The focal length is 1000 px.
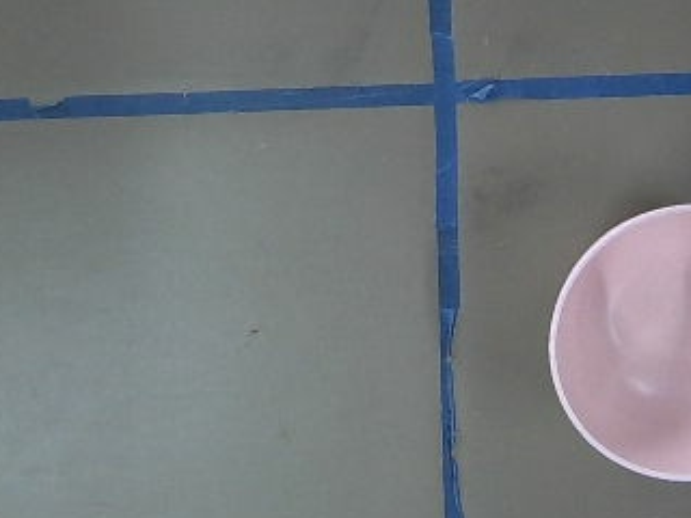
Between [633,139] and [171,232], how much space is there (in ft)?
0.71

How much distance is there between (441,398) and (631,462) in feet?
0.32

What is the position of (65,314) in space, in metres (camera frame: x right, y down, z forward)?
(-0.130, 0.026, 0.486)

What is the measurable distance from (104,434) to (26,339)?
0.06m

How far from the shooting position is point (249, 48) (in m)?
0.45

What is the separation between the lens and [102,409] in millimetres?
494

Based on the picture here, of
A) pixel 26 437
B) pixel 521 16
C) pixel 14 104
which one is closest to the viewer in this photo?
pixel 521 16

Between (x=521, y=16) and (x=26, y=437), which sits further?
(x=26, y=437)

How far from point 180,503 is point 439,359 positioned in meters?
0.14

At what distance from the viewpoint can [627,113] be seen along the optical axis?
17.51 inches

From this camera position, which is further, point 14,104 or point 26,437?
point 26,437

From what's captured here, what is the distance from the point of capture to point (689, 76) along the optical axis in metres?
0.44

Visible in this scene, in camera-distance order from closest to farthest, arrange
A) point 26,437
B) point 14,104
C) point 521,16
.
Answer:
point 521,16 → point 14,104 → point 26,437

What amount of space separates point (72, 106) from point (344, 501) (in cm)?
22.6

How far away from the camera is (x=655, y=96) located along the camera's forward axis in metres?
0.44

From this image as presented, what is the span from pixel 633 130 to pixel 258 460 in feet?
0.78

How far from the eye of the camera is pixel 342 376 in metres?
0.48

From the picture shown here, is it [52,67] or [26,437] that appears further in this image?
[26,437]

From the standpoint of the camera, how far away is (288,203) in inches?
18.34

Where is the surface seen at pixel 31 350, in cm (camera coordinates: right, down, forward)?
(-14.8, 4.3, 49.1)

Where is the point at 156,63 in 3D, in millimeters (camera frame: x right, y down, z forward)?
(-85, -88, 459)

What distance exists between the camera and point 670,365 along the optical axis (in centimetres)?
46.2

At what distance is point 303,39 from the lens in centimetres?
45.1
